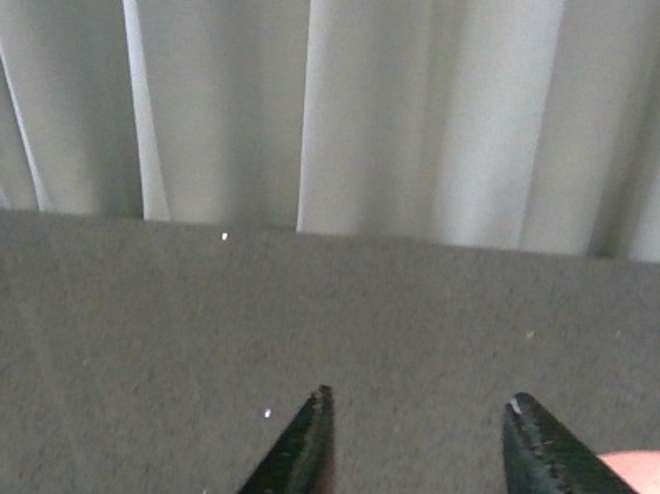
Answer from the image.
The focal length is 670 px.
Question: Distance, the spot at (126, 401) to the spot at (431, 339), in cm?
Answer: Going straight from the spot at (126, 401) to the spot at (431, 339) covers 22 cm.

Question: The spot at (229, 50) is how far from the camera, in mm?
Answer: The depth of the spot at (229, 50) is 549 mm.

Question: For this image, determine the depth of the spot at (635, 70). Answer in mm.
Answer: From the lens, the spot at (635, 70) is about 507 mm away.

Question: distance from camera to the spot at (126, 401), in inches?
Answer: In camera coordinates, the spot at (126, 401) has a depth of 18 in.

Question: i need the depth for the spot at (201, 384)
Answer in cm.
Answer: The spot at (201, 384) sits 46 cm from the camera.

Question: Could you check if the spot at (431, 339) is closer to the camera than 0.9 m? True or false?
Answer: true

